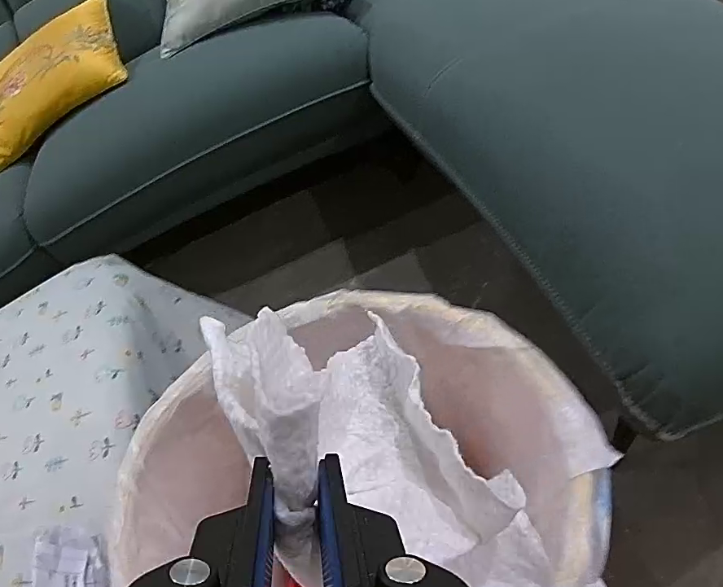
Of the teal sectional sofa near (580, 113) and the bin near (556, 374), the one sitting further away is the teal sectional sofa.
As the crow flies, the spot at pixel (402, 264) to the white paper towel near (361, 406) is 0.825 meters.
The range from the camera to the spot at pixel (450, 135) is 0.608 meters.
The spot at pixel (702, 440) sits deeper in the scene than the spot at pixel (598, 489), by 0.409 meters.
Comparing the spot at pixel (402, 264) with the white paper towel near (361, 406), the object at greater depth is the spot at pixel (402, 264).
Weighing the spot at pixel (496, 60) against the spot at pixel (463, 518) for camera distance, the nearer is the spot at pixel (463, 518).
